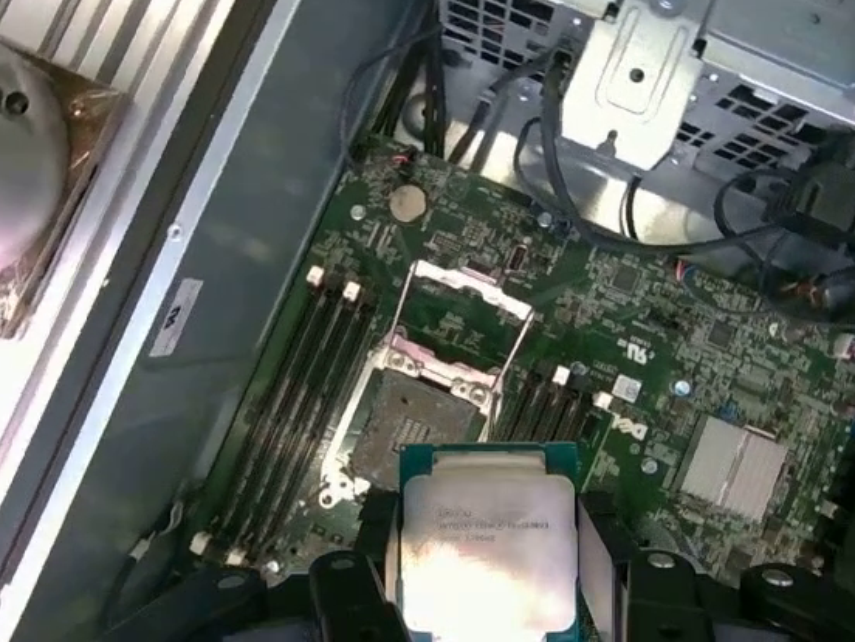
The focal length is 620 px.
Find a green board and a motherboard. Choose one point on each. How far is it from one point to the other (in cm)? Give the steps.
Green board: pixel (615, 315), depth ≈ 32.6 cm
Motherboard: pixel (449, 315), depth ≈ 32.8 cm
Offset across the image ≈ 8.8 cm
Depth offset = 32.8 - 32.6 = 0.2 cm
Straight-line distance = √(offset across the image² + depth offset²) = √(8.8² + 0.2²) = 8.8 cm
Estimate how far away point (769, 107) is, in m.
0.27
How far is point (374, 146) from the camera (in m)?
0.34
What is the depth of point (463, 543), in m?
0.15
